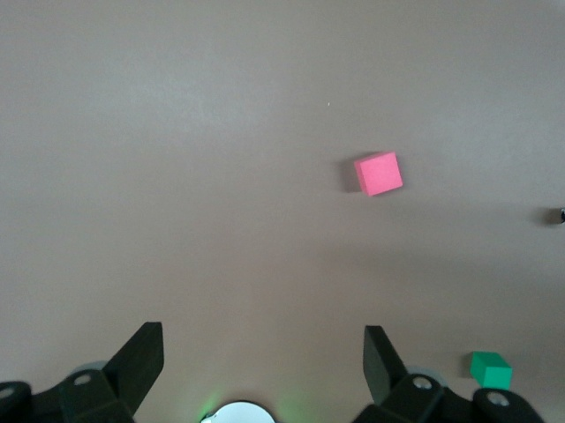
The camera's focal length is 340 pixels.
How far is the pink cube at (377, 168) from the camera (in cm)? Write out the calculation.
True span ≈ 6.5 cm
Opposite edges: (373, 154), (384, 191)
Span in pixels = √((384 - 373)² + (191 - 154)²) = 39 px
Distance = focal length × true span / span in pixels = 340 × 6.5 / 39 = 56.7 cm
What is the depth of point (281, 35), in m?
0.586
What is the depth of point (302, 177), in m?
0.634
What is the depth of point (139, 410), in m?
0.747
